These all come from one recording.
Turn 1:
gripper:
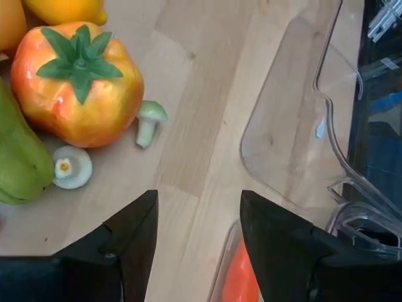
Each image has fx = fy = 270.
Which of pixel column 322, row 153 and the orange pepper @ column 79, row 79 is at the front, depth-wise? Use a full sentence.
In the depth comparison of pixel column 322, row 153 and the orange pepper @ column 79, row 79, the closer one is the orange pepper @ column 79, row 79.
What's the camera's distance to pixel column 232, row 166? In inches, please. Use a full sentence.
Measured from the camera, pixel column 232, row 166 is 10.7 in away.
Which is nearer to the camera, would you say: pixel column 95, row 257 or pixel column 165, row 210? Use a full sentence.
From the camera's viewpoint, the closer of pixel column 95, row 257 and pixel column 165, row 210 is pixel column 95, row 257.
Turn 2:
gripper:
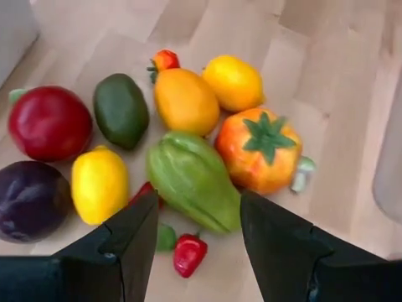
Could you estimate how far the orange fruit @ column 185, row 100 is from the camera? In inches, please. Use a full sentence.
The orange fruit @ column 185, row 100 appears at a camera distance of 9.8 in.
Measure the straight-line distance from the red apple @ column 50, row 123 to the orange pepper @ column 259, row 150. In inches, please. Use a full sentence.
The distance separating the red apple @ column 50, row 123 and the orange pepper @ column 259, row 150 is roughly 7.0 in.
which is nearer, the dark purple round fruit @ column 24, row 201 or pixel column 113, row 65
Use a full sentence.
Looking at the dark purple round fruit @ column 24, row 201 and pixel column 113, row 65, what sits nearer the lens is the dark purple round fruit @ column 24, row 201.
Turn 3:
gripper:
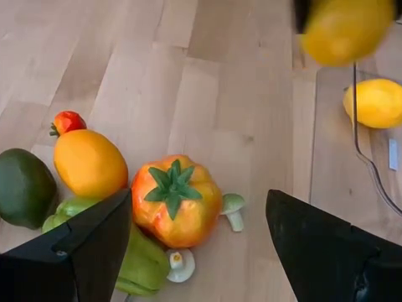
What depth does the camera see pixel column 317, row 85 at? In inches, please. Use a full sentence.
The camera is separated from pixel column 317, row 85 by 14.6 in.
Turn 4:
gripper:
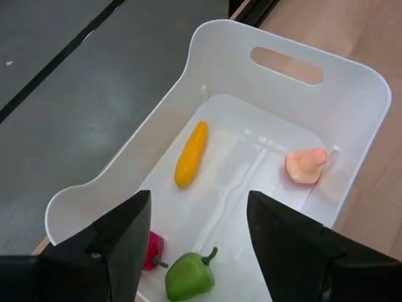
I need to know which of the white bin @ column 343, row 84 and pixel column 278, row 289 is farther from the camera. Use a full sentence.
Comparing the white bin @ column 343, row 84 with pixel column 278, row 289, the object at greater depth is the white bin @ column 343, row 84.
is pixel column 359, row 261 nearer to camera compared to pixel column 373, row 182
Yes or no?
yes
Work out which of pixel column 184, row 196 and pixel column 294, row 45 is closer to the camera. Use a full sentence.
Pixel column 184, row 196 and pixel column 294, row 45 differ in depth, and the closer of them is pixel column 294, row 45.
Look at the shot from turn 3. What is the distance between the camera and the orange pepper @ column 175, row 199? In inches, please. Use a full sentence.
From the lens, the orange pepper @ column 175, row 199 is about 8.3 in away.
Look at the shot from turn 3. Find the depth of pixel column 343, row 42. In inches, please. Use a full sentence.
From where the picture was taken, pixel column 343, row 42 is about 6.5 in away.
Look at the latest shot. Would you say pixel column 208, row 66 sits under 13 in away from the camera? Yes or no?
yes
